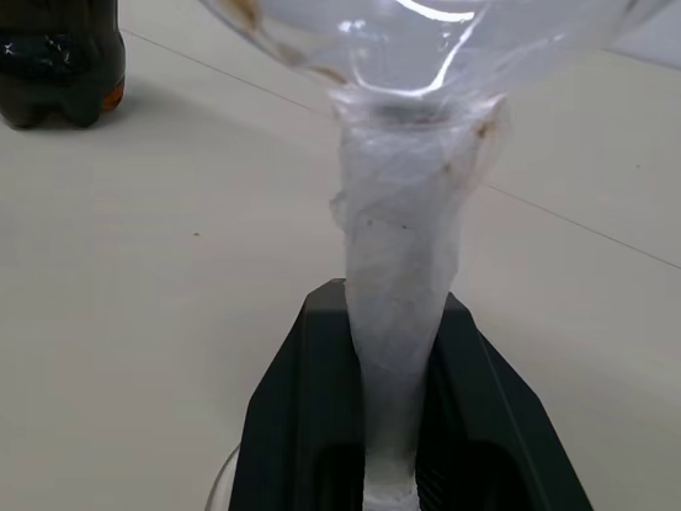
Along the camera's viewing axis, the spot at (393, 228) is 6 centimeters out.
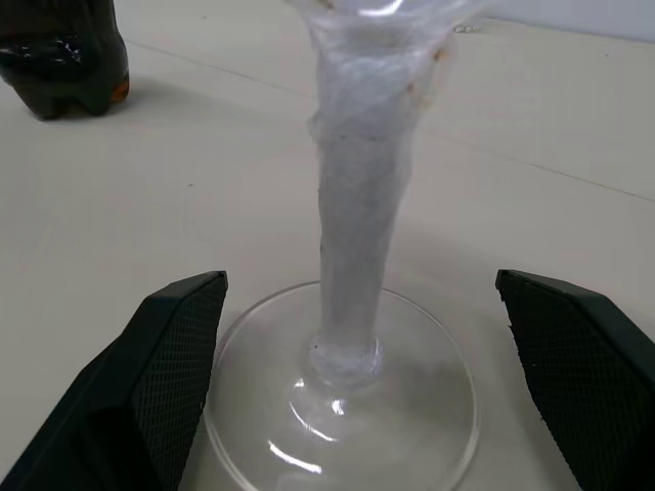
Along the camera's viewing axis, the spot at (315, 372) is 11 centimeters out.
